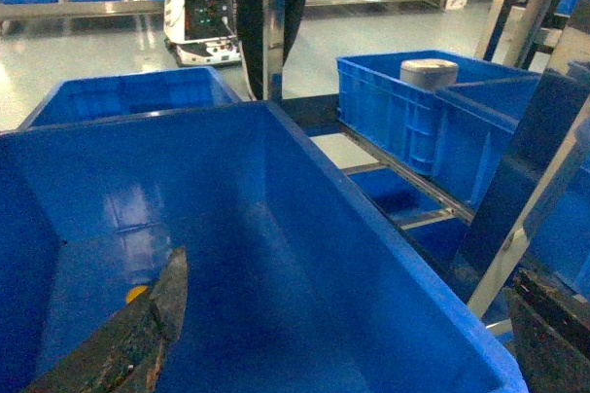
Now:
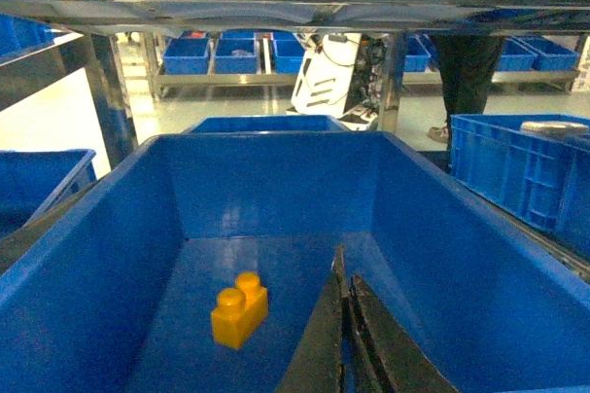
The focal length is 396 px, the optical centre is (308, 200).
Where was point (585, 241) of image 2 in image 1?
[457, 184]
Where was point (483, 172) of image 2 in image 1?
[369, 118]
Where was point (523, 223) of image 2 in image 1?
[406, 168]
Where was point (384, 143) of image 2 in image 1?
[267, 117]
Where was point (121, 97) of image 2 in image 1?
out of view
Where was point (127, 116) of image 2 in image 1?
out of view
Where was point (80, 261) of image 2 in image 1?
out of view
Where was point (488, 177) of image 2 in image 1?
[374, 123]
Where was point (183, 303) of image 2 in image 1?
[73, 321]
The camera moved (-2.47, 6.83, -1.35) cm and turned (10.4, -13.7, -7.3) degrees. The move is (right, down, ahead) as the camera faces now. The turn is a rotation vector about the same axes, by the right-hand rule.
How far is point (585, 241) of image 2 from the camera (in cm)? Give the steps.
In image 1: (457, 184)
Lens distortion: small
Without the rotation = (457, 184) rotated by (-10.4, 13.7, 7.3) degrees = (578, 288)
Parallax in y = 288 - 241 = 47 px
Pixels from centre = 288 - 200 = 88 px
Depth = (focal length * move down - pixels from centre * move ahead) / parallax = (396 * 6.83 - 88 * (-1.35)) / 47 = (2704.68 - (-118.8)) / 47 = 2823.48 / 47 = 60.1 cm
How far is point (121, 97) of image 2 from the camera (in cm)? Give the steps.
In image 1: out of view, so can't triangulate
Estimated depth ≈ 90.3 cm
